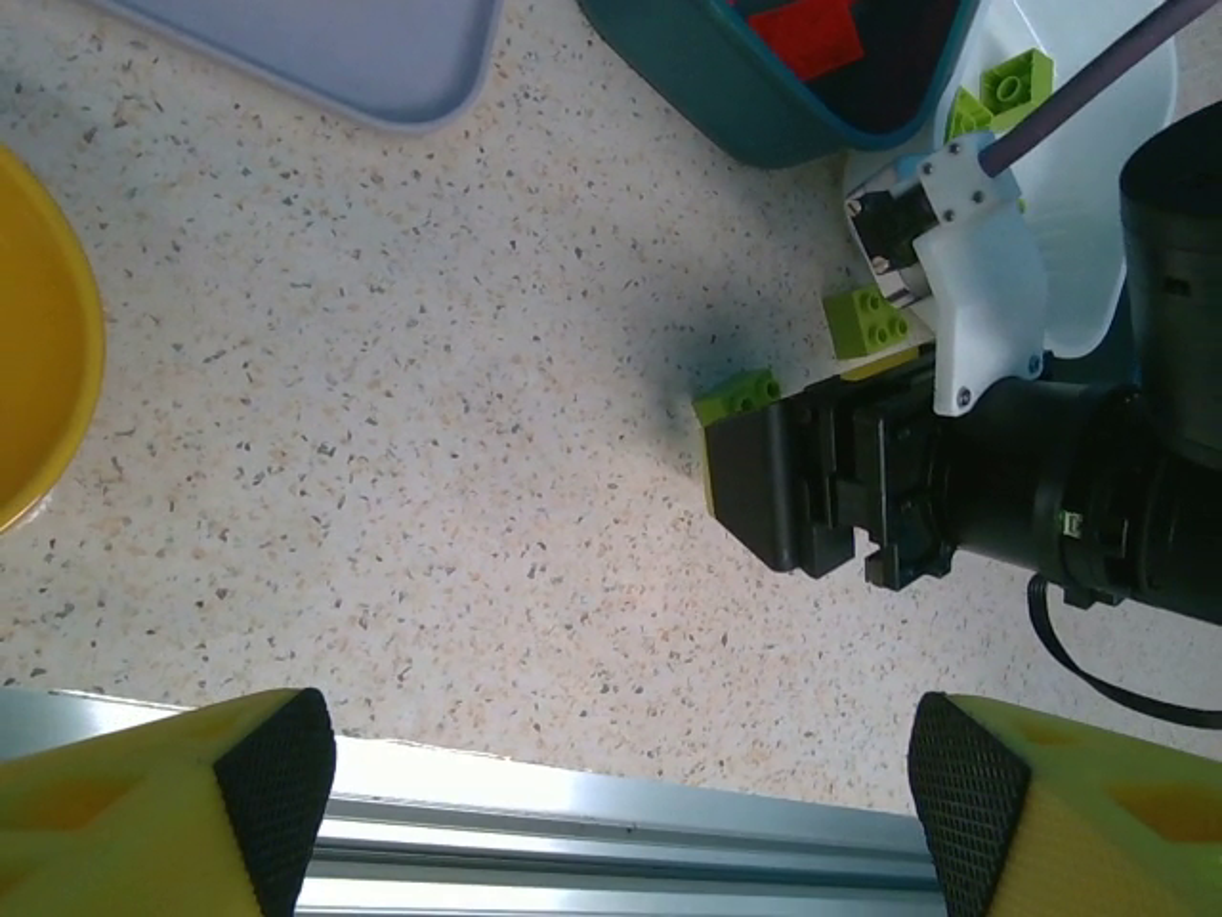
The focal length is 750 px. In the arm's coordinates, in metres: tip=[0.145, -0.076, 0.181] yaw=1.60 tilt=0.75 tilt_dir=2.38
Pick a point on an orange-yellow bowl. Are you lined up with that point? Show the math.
Orange-yellow bowl: pixel (29, 363)
Going straight down, the gripper lands at: (326, 575)
Offset right in the image ~ -0.074 m
Offset up in the image ~ 0.058 m
Image right, in the arm's axes = (cos(yaw), sin(yaw)) = (cos(1.60), sin(1.60)) = (-0.029, 1.000)
Image up, in the arm's axes = (-sin(yaw), cos(yaw)) = (-1.000, -0.029)
Move = offset right * image right + offset up * image up = -0.074 * (-0.029, 1.000) + 0.058 * (-1.000, -0.029) = (-0.056, -0.076) m
New position = tip + move = (0.145, -0.076) + (-0.056, -0.076) = (0.089, -0.152) m
Length of the move = sqrt((-0.056)**2 + (-0.076)**2) = 0.094 m
Lined up (within 0.02 m)? 0.094 >= 0.02, so no
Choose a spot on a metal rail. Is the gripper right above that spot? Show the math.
Metal rail: pixel (611, 841)
Going straight down, the gripper lands at: (326, 575)
Offset right in the image ~ 0.112 m
Offset up in the image ~ -0.115 m
Image right, in the arm's axes = (cos(yaw), sin(yaw)) = (cos(1.60), sin(1.60)) = (-0.029, 1.000)
Image up, in the arm's axes = (-sin(yaw), cos(yaw)) = (-1.000, -0.029)
Move = offset right * image right + offset up * image up = 0.112 * (-0.029, 1.000) + (-0.115) * (-1.000, -0.029) = (0.112, 0.115) m
New position = tip + move = (0.145, -0.076) + (0.112, 0.115) = (0.257, 0.039) m
Length of the move = sqrt(0.112**2 + 0.115**2) = 0.161 m
Lined up (within 0.02 m)? 0.161 >= 0.02, so no
